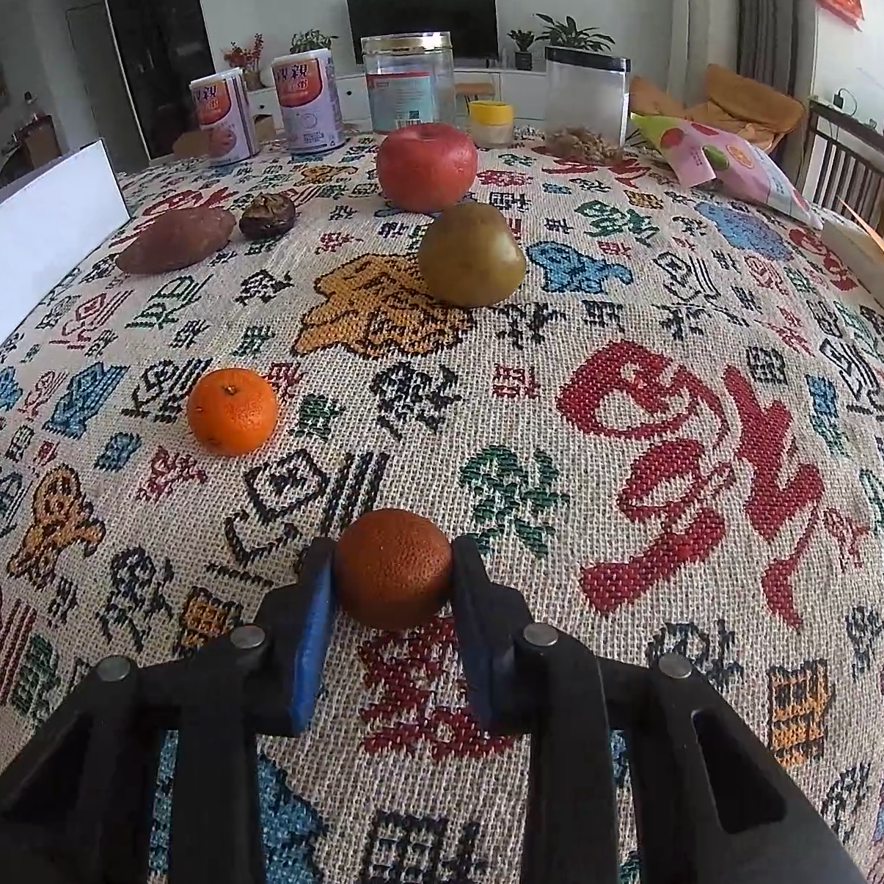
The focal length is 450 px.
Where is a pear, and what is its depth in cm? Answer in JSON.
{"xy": [472, 254], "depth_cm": 17.5}
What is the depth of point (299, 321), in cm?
20.7
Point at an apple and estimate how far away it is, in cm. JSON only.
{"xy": [426, 166], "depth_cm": 24.2}
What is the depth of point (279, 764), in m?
0.09
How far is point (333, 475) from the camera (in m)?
0.15
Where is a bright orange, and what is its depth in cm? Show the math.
Pixel: (232, 411)
Edge pixels: (232, 367), (232, 456)
Span in pixels = 456 − 367 = 89 px
Real span ≈ 3.1 cm
Depth = focal length × real span ÷ span in pixels = 450 × 3.1 ÷ 89 = 15.7 cm
